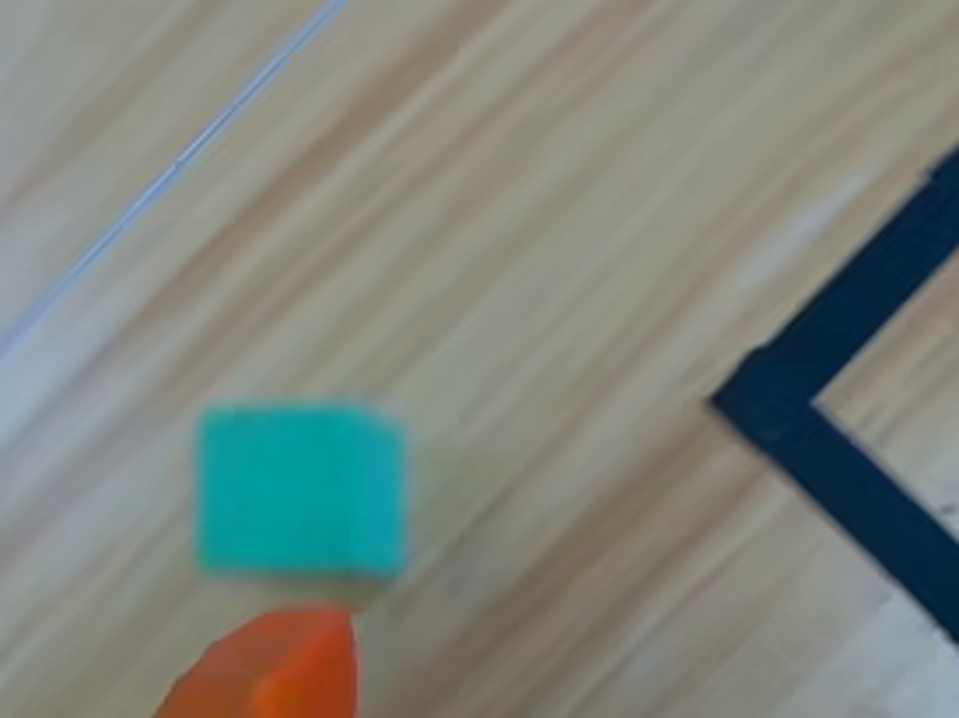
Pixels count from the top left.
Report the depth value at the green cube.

About 33.2 cm from the camera.

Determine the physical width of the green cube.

Probably around 5.1 cm.

